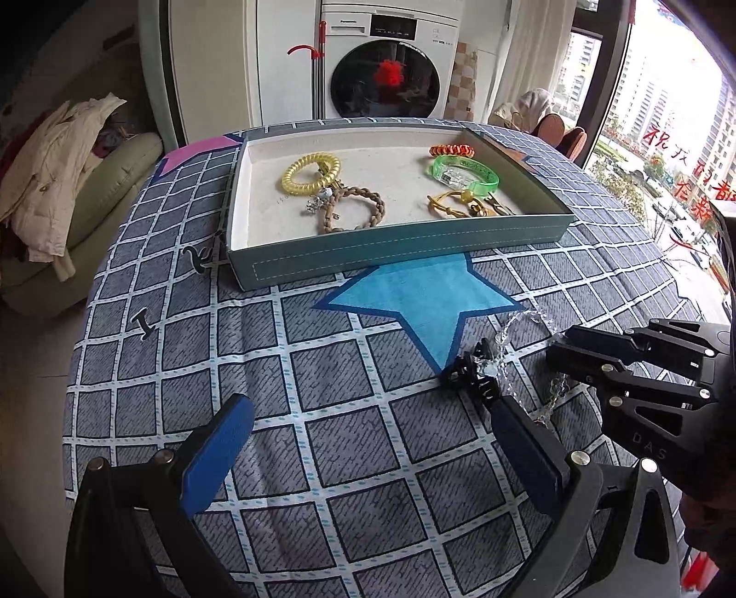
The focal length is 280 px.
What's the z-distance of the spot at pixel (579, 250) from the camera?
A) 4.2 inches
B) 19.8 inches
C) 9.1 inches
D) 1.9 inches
C
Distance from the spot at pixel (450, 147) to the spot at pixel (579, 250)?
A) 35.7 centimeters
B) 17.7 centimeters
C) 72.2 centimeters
B
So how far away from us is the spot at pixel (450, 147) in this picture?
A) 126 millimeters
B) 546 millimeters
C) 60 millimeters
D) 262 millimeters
D
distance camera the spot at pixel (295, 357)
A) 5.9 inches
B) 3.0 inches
A
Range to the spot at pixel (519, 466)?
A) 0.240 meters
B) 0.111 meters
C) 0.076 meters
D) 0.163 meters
C
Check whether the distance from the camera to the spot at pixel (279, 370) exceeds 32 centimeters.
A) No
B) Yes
A
